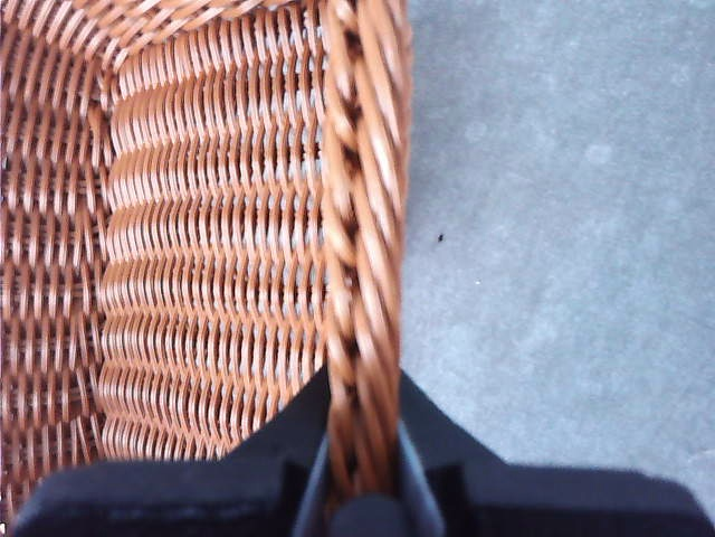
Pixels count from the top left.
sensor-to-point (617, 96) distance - 23.5 cm
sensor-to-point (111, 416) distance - 23.7 cm
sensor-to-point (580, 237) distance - 23.5 cm
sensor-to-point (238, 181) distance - 19.9 cm
